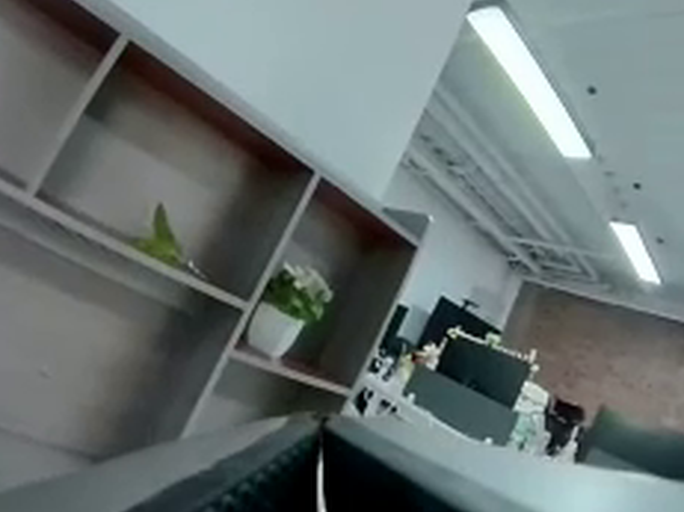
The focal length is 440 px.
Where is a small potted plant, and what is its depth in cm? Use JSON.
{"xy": [300, 294], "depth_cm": 64.7}
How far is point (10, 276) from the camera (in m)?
0.52
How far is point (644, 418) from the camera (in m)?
3.69
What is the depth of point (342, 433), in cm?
9.9
